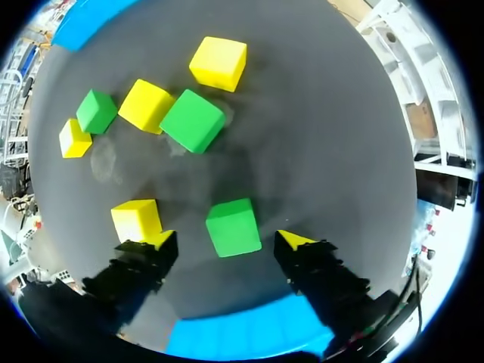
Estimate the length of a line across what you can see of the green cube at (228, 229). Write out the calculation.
True size ≈ 2.8 cm
Edge pixels: (208, 234), (256, 223)
Apparent size = √((256 − 208)² + (234 − 223)²) = 49 px
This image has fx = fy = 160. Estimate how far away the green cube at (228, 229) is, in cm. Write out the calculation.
Distance from the camera = focal length × true size / apparent size = 160 × 2.8 / 49 = 9.1 cm
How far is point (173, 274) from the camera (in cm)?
13.1
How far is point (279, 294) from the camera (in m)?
0.128
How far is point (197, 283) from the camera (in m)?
0.130
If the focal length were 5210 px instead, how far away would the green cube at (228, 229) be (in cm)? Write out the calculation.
Distance from the camera = focal length × true size / apparent size = 5210 × 2.8 / 49 = 297.7 cm
